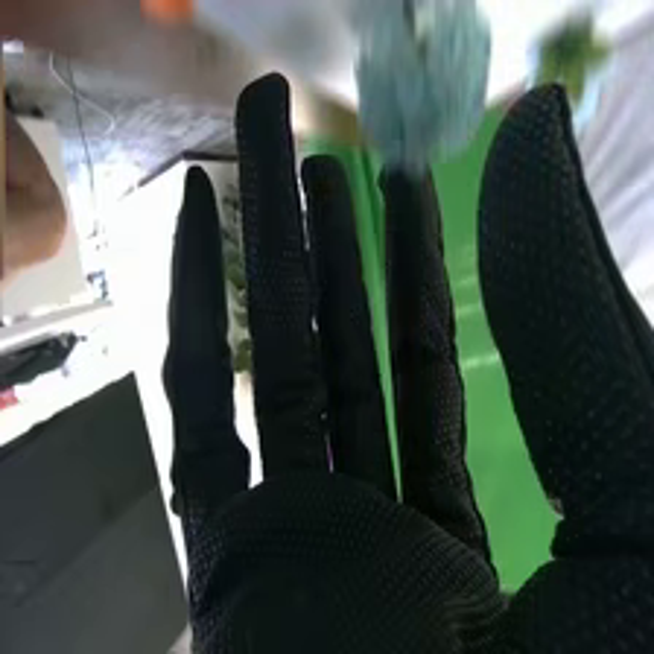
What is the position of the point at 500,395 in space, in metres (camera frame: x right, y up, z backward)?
(0.666, -0.156, -1.283)

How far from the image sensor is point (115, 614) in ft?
2.124

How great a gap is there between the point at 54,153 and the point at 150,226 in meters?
1.131

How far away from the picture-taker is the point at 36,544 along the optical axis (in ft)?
1.854

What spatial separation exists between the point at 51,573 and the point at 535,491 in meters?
1.485

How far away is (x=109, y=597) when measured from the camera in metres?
0.642

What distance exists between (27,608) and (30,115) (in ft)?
5.565

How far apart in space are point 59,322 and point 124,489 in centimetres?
22.4

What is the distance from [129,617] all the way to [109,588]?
56 mm

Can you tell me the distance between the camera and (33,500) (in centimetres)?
56.8

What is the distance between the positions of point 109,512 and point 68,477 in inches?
3.25

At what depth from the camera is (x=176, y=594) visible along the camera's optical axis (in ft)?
2.457

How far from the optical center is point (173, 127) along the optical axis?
224.5 centimetres

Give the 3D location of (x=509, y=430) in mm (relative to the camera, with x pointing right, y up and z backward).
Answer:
(703, -234, -1288)

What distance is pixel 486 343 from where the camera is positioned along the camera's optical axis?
1.232 metres

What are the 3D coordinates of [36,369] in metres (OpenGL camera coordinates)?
(-0.596, -0.051, -0.663)

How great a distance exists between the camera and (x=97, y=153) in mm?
2193

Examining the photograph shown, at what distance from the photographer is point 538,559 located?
1.312 meters
